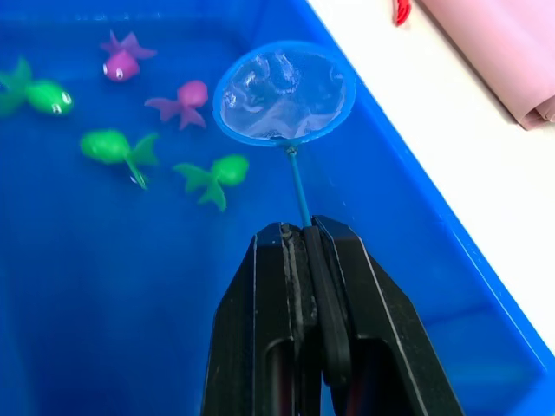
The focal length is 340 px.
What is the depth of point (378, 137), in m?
0.176
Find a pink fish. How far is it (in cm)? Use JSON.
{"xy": [122, 65], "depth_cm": 20.2}
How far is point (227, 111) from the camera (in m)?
0.182
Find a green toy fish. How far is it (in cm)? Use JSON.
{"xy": [47, 97], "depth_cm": 17.9}
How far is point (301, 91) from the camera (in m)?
0.181
